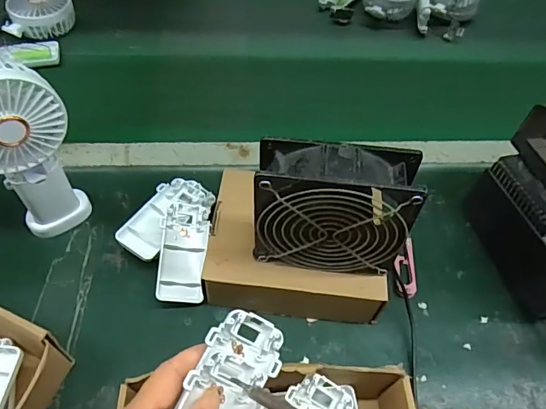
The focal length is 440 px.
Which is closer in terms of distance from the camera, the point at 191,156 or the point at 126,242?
the point at 126,242

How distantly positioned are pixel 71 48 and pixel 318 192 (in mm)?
531

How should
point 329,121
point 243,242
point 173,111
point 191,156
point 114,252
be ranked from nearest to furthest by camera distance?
point 243,242 < point 114,252 < point 191,156 < point 173,111 < point 329,121

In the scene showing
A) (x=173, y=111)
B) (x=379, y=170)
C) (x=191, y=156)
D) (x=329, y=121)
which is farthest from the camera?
(x=329, y=121)

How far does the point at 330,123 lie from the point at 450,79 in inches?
8.33

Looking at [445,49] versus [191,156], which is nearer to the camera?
[191,156]

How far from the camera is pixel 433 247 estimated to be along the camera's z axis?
475 millimetres

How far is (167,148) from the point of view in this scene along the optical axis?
0.53 m

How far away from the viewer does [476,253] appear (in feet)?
1.57

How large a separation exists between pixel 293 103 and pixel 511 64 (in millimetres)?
363

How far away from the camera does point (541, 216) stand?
0.41 metres

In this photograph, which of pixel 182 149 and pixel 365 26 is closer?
pixel 182 149

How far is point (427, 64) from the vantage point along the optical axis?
73.2cm

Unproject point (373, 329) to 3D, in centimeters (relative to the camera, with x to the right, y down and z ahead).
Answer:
(9.6, 12.0, 42.3)

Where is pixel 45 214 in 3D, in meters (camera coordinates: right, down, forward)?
(-0.223, 0.010, 0.429)

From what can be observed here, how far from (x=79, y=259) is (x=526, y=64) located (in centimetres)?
72.5

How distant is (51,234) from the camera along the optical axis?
44.7 centimetres

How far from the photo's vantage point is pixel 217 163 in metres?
0.53

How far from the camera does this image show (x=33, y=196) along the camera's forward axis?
1.342 feet

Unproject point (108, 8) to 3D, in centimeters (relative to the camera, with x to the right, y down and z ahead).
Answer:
(-27.8, -33.1, 73.9)

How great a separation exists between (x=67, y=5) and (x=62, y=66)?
10.2 cm

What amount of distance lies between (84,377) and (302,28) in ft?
1.98

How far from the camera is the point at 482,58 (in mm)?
733
